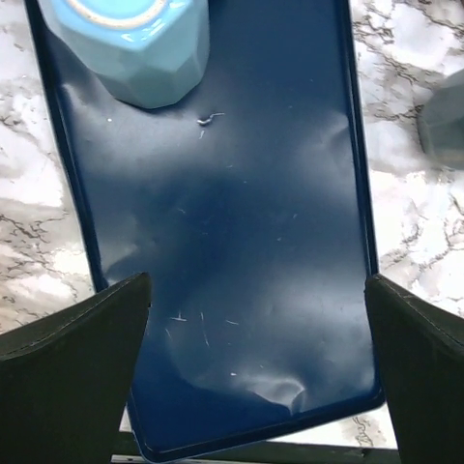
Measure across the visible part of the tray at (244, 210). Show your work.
Physical span ≈ 21.9 cm
Edge pixels: (83, 233), (366, 172)
Span in the image = √((366 − 83)² + (233 − 172)²) = 289 px
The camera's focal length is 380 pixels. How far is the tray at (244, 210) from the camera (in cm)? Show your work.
Depth = focal length × physical span / span in the image = 380 × 21.9 / 289 = 28.8 cm
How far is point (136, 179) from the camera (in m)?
0.273
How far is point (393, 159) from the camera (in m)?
0.310
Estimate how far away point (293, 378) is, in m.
0.325
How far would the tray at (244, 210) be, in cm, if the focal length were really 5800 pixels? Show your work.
Depth = focal length × physical span / span in the image = 5800 × 21.9 / 289 = 439.5 cm
